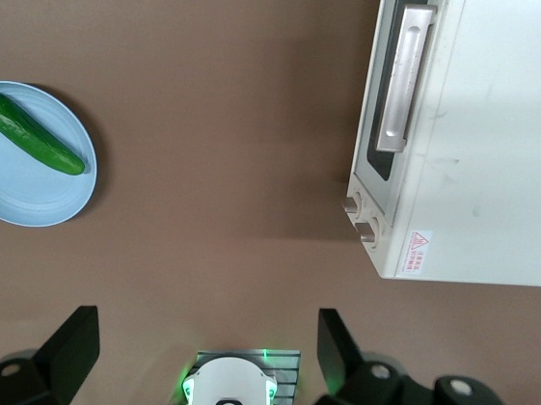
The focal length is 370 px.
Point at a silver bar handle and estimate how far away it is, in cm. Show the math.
Pixel: (405, 77)
Endpoints: (388, 152), (421, 5)
Span in the image = sqrt((421 - 388)**2 + (152 - 5)**2) = 151 px
True span ~ 13.3 cm
Distance = focal length * true span / span in the image = 370 * 13.3 / 151 = 32.6 cm
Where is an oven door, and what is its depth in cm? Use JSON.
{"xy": [395, 94], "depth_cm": 34.6}
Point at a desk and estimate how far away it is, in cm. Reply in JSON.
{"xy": [215, 94], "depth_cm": 53.2}
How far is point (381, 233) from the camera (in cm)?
41.7
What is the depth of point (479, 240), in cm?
38.4
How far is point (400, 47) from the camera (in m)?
0.33
